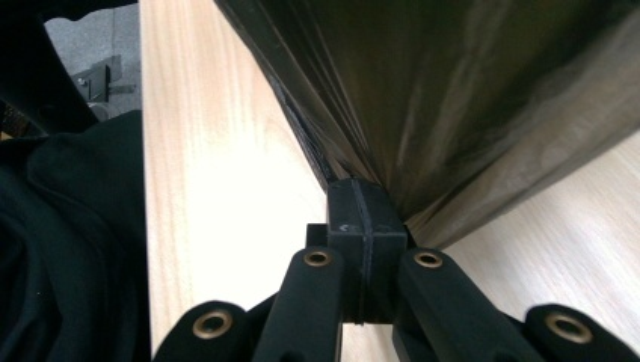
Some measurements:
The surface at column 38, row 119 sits 15.6 inches from the camera.
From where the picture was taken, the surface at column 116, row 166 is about 11.1 inches away.
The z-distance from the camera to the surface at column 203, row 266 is 5.5 inches.
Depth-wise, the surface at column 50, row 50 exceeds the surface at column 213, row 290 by 8.9 inches.
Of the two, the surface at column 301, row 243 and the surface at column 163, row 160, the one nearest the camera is the surface at column 301, row 243.
